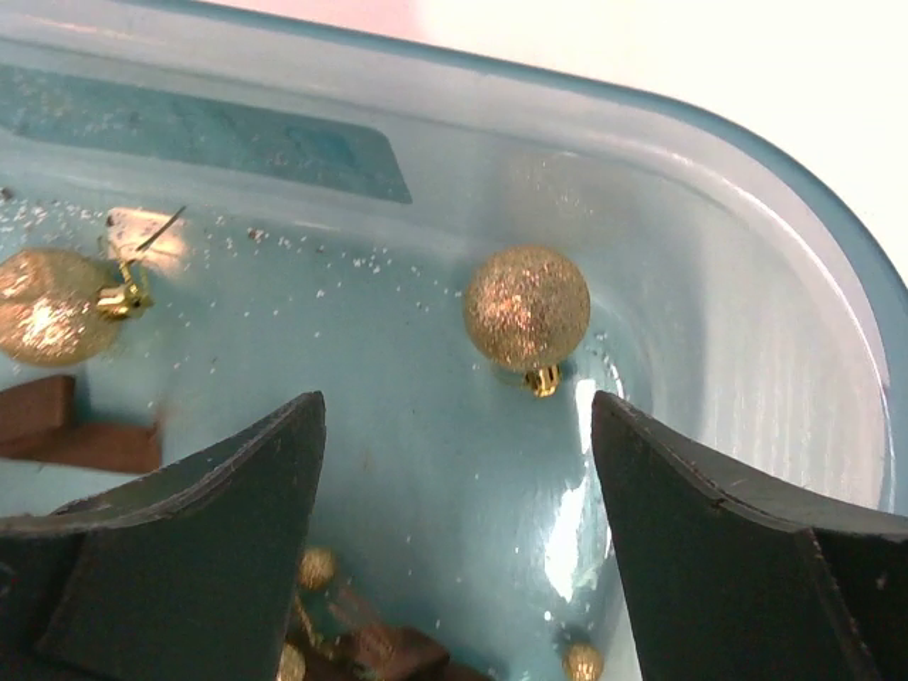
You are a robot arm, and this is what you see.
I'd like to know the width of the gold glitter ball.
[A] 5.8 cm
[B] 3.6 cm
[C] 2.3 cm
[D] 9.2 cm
B
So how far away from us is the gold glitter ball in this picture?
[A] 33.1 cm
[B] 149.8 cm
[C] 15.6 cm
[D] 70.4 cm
C
